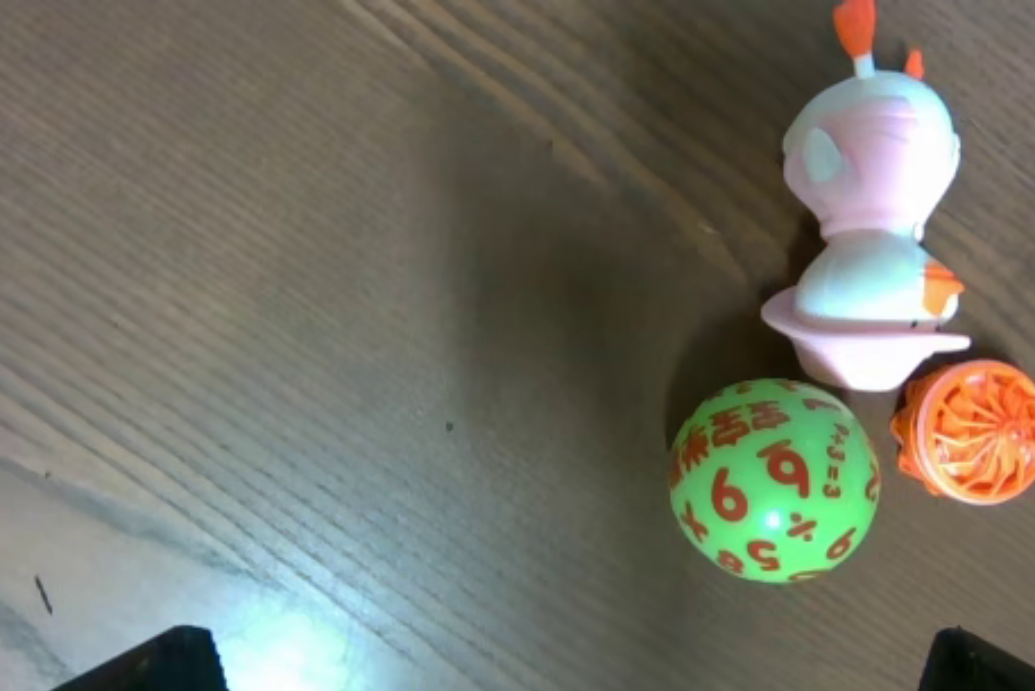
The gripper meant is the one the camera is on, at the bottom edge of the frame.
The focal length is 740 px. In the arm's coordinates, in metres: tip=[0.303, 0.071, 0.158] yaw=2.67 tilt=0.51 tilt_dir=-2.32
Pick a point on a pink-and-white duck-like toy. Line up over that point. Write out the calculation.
Pink-and-white duck-like toy: pixel (873, 143)
Going straight down, the gripper lands at: (483, 516)
Offset right in the image ≈ 0.120 m
Offset up in the image ≈ 0.123 m
Image right, in the arm's axes = (cos(yaw), sin(yaw)) = (cos(2.67), sin(2.67)) = (-0.891, 0.454)
Image up, in the arm's axes = (-sin(yaw), cos(yaw)) = (-0.454, -0.891)
Move = offset right × image right + offset up × image up = 0.120 × (-0.891, 0.454) + 0.123 × (-0.454, -0.891) = (-0.163, -0.055) m
New position = tip + move = (0.303, 0.071) + (-0.163, -0.055) = (0.140, 0.016) m
Length of the move = √((-0.163)² + (-0.055)²) = 0.172 m
Lined up before the move (within 0.02 m)? 0.172 ≥ 0.02, so no
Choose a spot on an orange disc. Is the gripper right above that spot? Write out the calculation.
Orange disc: pixel (972, 420)
Going straight down, the gripper lands at: (483, 516)
Offset right in the image ≈ 0.171 m
Offset up in the image ≈ 0.036 m
Image right, in the arm's axes = (cos(yaw), sin(yaw)) = (cos(2.67), sin(2.67)) = (-0.891, 0.454)
Image up, in the arm's axes = (-sin(yaw), cos(yaw)) = (-0.454, -0.891)
Move = offset right × image right + offset up × image up = 0.171 × (-0.891, 0.454) + 0.036 × (-0.454, -0.891) = (-0.169, 0.046) m
New position = tip + move = (0.303, 0.071) + (-0.169, 0.046) = (0.134, 0.117) m
Length of the move = √((-0.169)² + 0.046²) = 0.175 m
Lined up (within 0.02 m)? 0.175 ≥ 0.02, so no
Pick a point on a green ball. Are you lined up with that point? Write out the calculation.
Green ball: pixel (775, 465)
Going straight down, the gripper lands at: (483, 516)
Offset right in the image ≈ 0.080 m
Offset up in the image ≈ 0.022 m
Image right, in the arm's axes = (cos(yaw), sin(yaw)) = (cos(2.67), sin(2.67)) = (-0.891, 0.454)
Image up, in the arm's axes = (-sin(yaw), cos(yaw)) = (-0.454, -0.891)
Move = offset right × image right + offset up × image up = 0.080 × (-0.891, 0.454) + 0.022 × (-0.454, -0.891) = (-0.081, 0.017) m
New position = tip + move = (0.303, 0.071) + (-0.081, 0.017) = (0.222, 0.088) m
Length of the move = √((-0.081)² + 0.017²) = 0.083 m
Lined up (within 0.02 m)? 0.083 ≥ 0.02, so no
